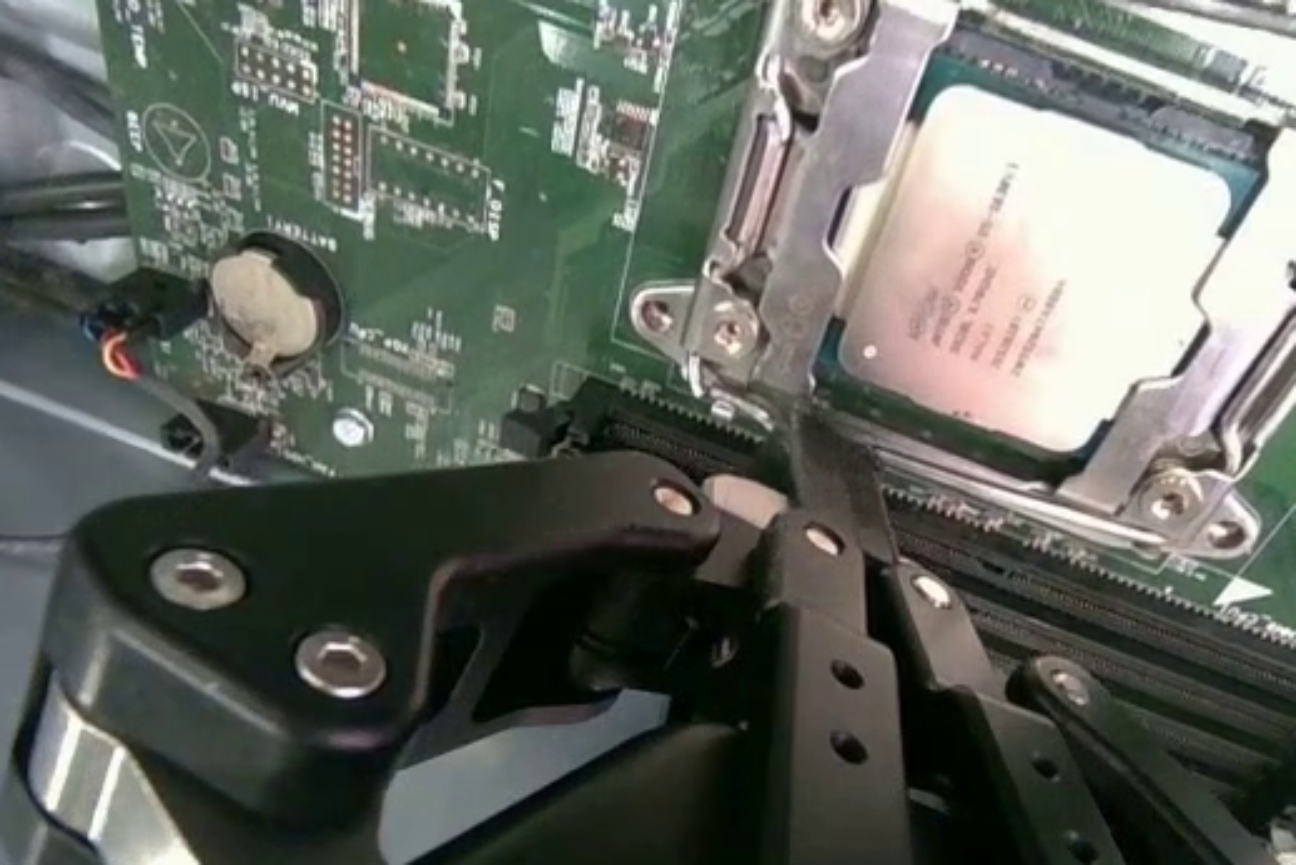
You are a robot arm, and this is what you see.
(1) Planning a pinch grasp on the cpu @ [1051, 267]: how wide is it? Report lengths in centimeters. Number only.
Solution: 4.5
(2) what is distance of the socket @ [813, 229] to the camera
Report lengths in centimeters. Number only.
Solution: 13.6
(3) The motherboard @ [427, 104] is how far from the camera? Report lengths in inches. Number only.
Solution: 5.8
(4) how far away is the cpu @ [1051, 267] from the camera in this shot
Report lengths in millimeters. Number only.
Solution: 130
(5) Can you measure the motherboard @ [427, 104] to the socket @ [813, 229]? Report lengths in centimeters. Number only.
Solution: 6.2
